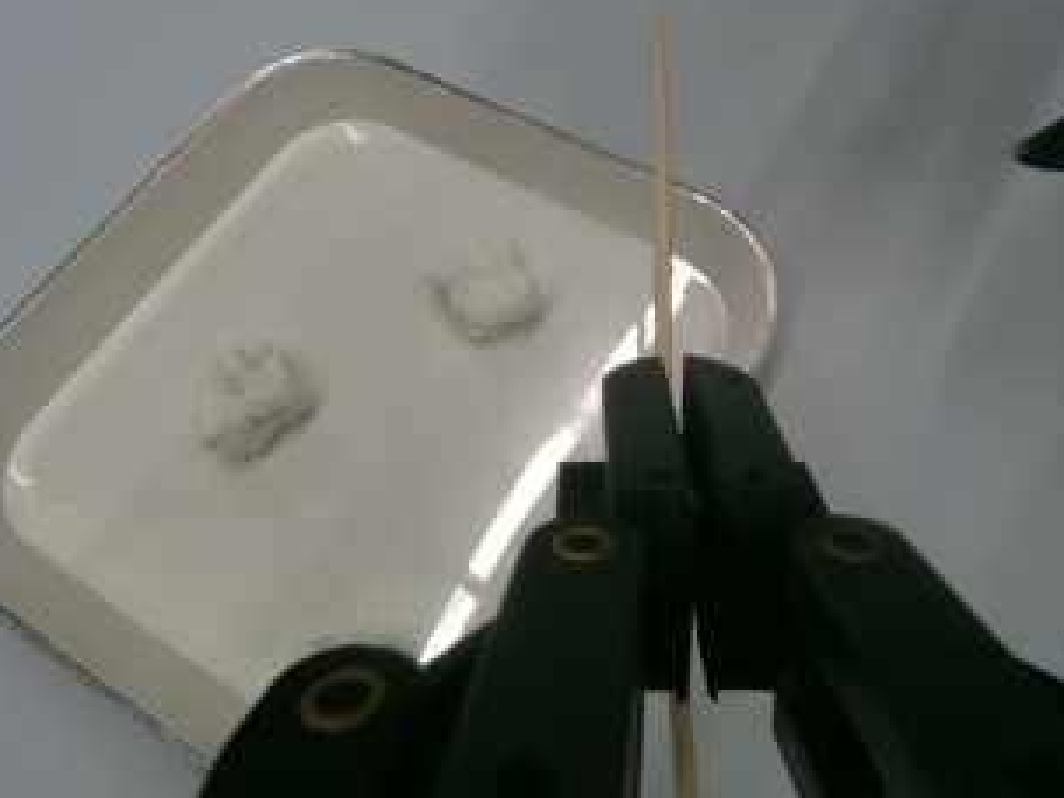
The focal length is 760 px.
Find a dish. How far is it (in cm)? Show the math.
Location: (180, 565)
Opposite edges: (85, 676), (507, 113)
Span in the image = √((507 − 85)² + (676 − 113)²) = 704 px
True span ≈ 15.1 cm
Depth = focal length × true span / span in the image = 760 × 15.1 / 704 = 16.3 cm
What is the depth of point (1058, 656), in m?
0.152
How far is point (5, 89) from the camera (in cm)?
22.3
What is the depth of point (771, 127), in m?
0.209
